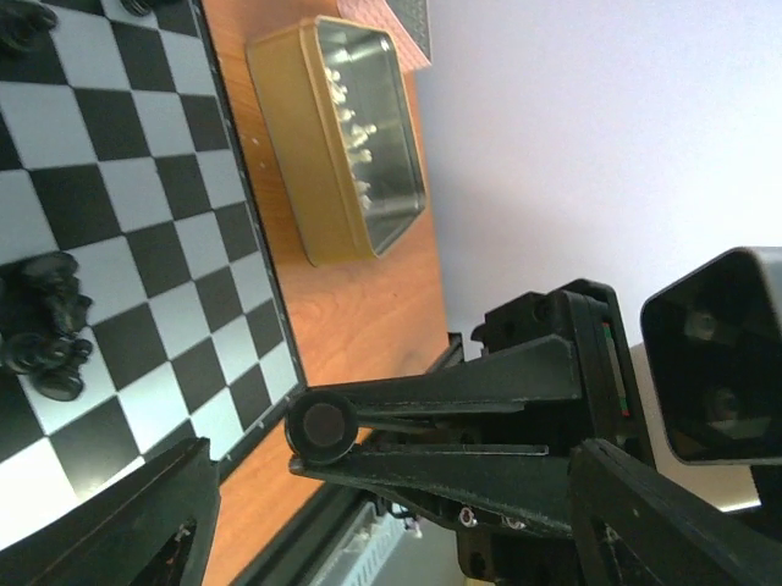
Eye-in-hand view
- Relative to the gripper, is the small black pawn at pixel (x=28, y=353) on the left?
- Yes
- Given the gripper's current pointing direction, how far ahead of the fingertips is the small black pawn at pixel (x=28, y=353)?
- Around 7.2 centimeters to go.
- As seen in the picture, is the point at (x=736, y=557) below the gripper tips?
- Yes.
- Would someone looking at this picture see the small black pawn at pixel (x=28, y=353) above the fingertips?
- Yes.
